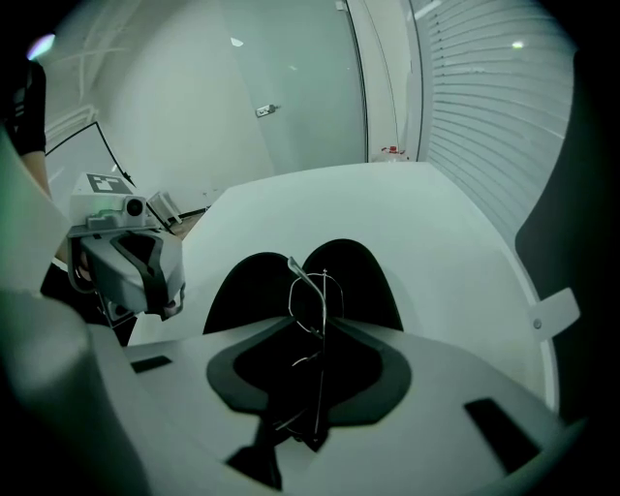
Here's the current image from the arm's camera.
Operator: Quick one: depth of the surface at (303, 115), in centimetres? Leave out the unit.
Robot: 90.8
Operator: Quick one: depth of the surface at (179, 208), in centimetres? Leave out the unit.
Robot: 198.0
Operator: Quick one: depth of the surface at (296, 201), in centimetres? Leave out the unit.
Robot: 26.6
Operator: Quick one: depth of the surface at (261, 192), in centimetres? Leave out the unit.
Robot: 33.2
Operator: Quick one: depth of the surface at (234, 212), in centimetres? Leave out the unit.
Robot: 29.4
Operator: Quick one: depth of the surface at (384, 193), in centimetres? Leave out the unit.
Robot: 22.7
